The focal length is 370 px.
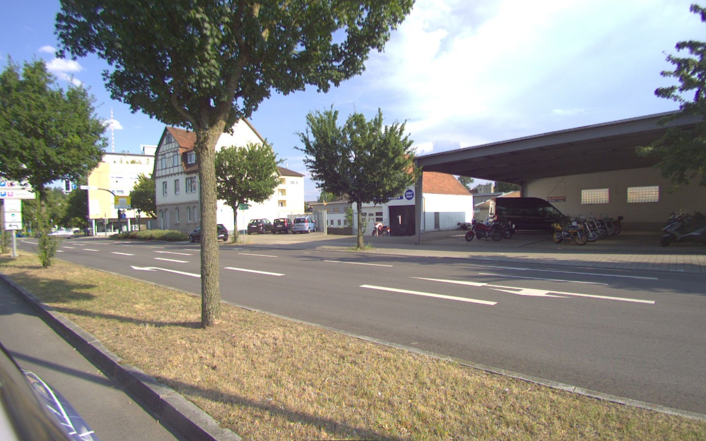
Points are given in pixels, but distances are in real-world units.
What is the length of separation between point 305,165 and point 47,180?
1211cm

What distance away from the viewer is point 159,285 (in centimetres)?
899

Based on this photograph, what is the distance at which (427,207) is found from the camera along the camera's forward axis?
32271mm

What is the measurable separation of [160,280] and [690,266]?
1495 centimetres

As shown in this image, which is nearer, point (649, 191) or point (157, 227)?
point (649, 191)

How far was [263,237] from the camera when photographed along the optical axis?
34.7m

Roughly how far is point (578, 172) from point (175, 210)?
127 feet

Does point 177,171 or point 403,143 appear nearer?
point 403,143

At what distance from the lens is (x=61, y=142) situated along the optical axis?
1070cm

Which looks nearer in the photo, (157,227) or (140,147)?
(157,227)

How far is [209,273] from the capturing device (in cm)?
1149

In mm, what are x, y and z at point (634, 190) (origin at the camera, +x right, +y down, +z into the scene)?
(23301, -2250, 29826)

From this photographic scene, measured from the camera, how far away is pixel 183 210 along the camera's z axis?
38.7 m

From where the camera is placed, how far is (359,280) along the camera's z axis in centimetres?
949

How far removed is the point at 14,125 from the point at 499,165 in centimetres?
2156

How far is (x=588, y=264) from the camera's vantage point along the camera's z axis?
38.5 feet

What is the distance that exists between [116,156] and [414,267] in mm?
73649

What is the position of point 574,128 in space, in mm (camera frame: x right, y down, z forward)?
(9627, -3734, 15541)

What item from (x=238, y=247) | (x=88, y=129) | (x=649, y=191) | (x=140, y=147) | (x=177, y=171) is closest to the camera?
(x=88, y=129)

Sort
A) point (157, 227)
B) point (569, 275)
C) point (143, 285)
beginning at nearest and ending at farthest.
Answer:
point (143, 285) < point (569, 275) < point (157, 227)

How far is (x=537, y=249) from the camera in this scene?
16.4 m

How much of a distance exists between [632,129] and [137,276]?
1849 cm

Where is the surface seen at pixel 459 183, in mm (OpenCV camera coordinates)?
(12630, -3892, 41202)
